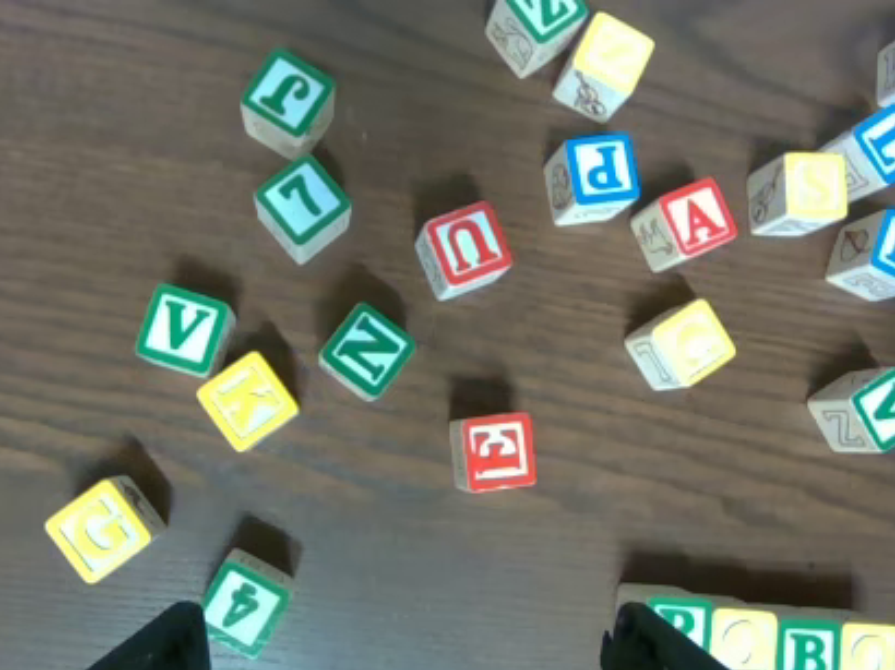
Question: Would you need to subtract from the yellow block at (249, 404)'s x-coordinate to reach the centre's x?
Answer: no

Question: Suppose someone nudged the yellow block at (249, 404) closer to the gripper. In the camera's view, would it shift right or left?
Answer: right

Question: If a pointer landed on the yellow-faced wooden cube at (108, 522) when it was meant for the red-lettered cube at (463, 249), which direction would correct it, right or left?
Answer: right

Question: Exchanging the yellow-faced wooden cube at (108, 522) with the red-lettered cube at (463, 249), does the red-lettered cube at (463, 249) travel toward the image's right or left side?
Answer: left

